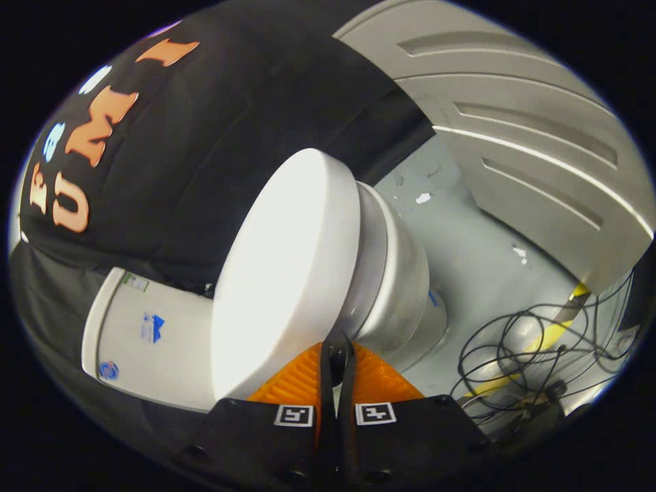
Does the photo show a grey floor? Yes.
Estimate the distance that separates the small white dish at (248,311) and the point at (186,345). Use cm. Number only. Not found.
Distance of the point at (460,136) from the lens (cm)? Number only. 27.9
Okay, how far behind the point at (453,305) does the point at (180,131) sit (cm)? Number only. 12.6
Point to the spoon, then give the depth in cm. Not visible.
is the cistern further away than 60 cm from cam No.
